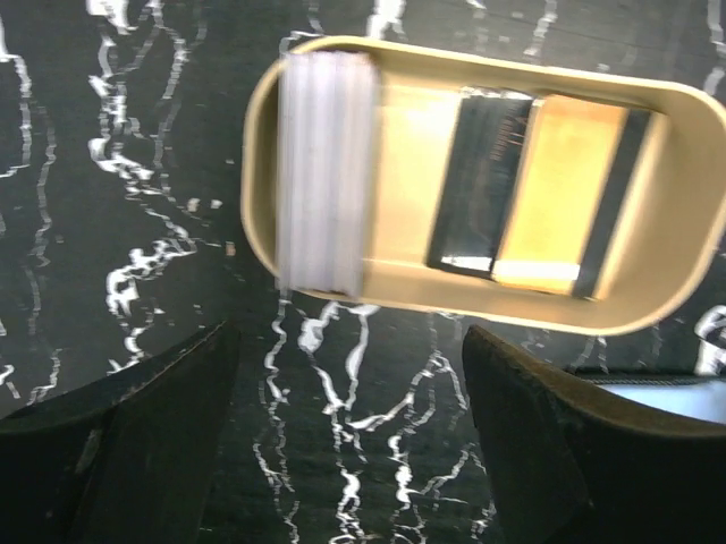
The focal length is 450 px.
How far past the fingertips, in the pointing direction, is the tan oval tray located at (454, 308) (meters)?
0.031
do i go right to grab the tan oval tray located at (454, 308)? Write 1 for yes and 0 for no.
1
